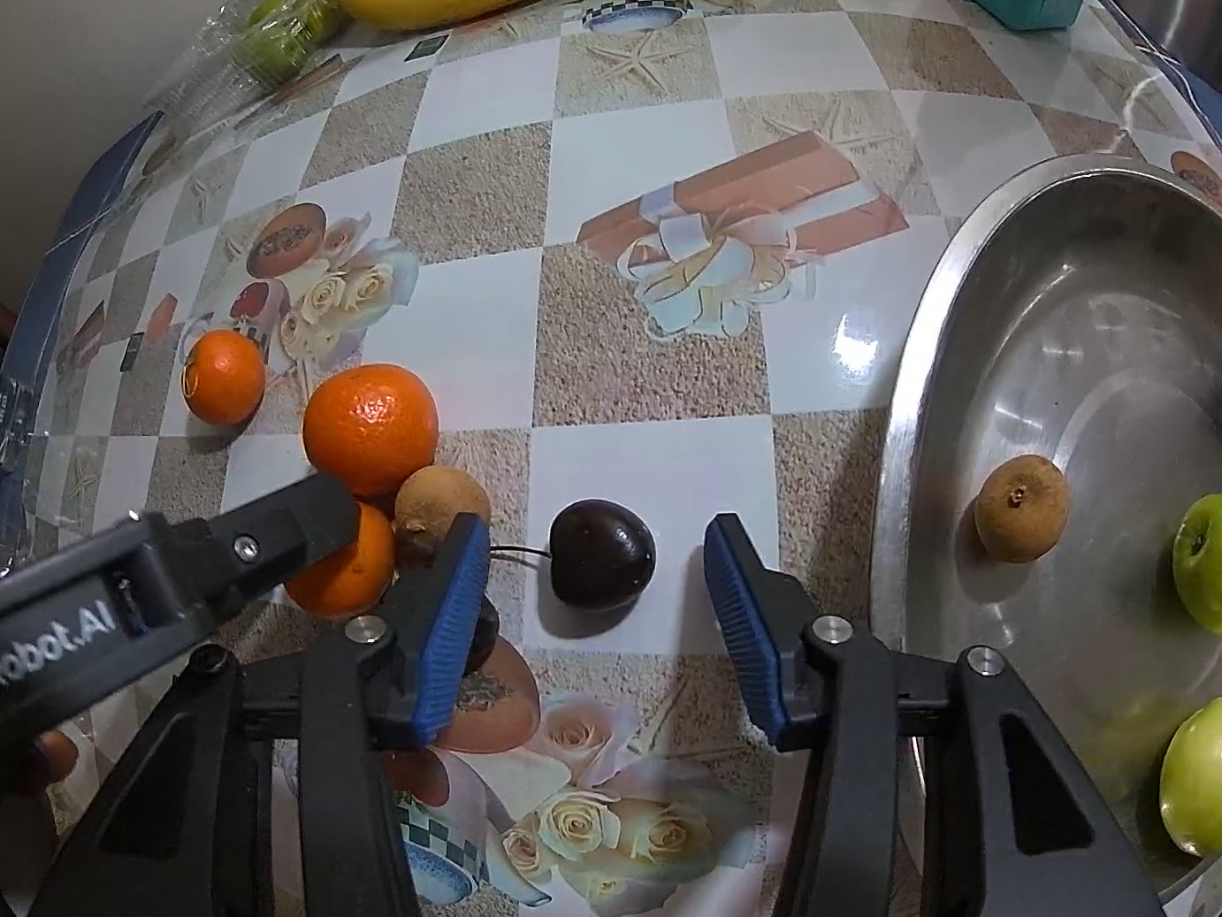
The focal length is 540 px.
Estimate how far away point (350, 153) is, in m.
0.224
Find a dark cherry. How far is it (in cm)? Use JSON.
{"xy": [601, 554], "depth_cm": 11.8}
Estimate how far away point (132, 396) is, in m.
0.219
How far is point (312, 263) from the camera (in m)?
0.206
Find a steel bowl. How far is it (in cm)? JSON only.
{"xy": [903, 487], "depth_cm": 9.3}
